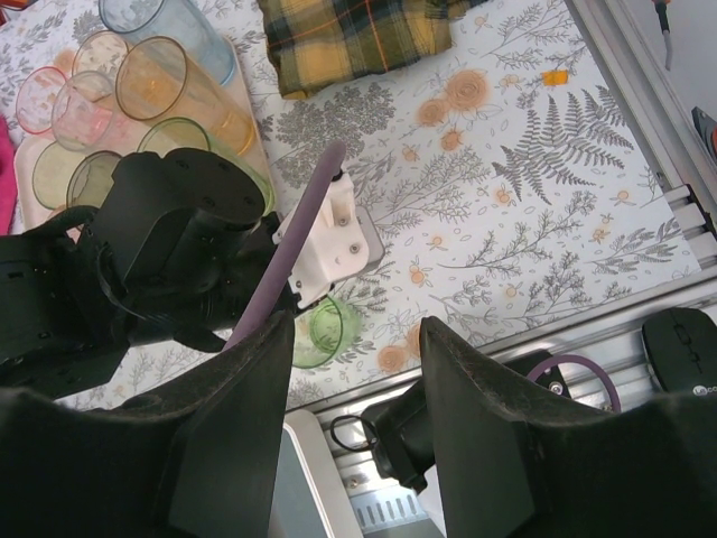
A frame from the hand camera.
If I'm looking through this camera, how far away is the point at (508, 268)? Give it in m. 0.434 metres
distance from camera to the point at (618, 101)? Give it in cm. 42.6 centimetres
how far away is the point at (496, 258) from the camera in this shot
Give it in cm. 43.8 centimetres
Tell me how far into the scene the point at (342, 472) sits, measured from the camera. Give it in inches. 18.0 inches
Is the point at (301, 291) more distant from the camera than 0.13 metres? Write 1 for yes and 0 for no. 1
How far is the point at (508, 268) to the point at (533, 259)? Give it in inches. 1.0 inches
